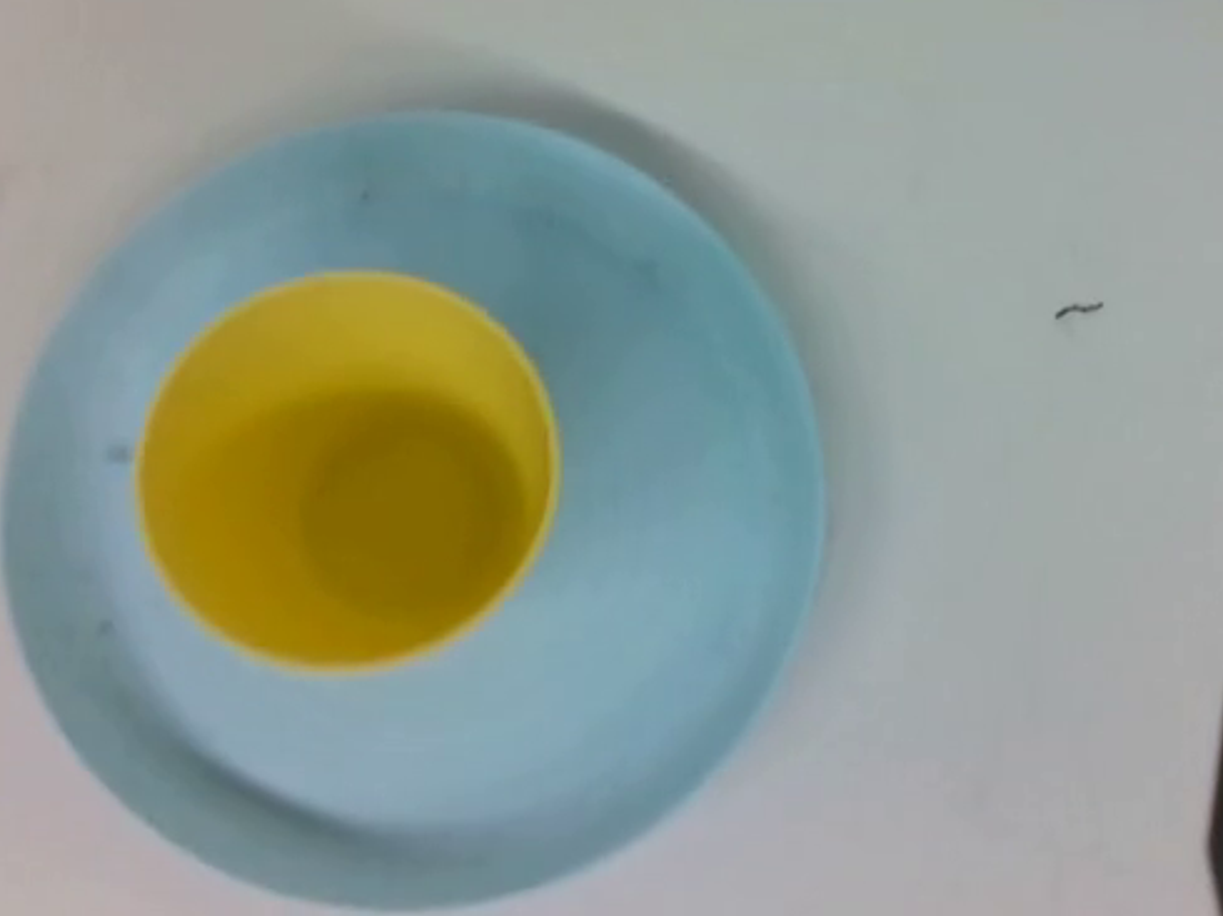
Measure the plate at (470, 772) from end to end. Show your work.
Physical size ≈ 19.5 cm
Edges: (70, 741), (753, 285)
Apparent size = √((753 - 70)² + (741 - 285)²) = 821 px
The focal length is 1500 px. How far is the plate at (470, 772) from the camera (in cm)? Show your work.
Distance from the camera = focal length · physical size / apparent size = 1500 · 19.5 / 821 = 35.6 cm
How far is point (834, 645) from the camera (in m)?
0.38
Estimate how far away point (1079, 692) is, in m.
0.38
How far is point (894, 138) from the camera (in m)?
0.40
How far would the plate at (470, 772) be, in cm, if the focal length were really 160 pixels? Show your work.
Distance from the camera = focal length · physical size / apparent size = 160 · 19.5 / 821 = 3.8 cm
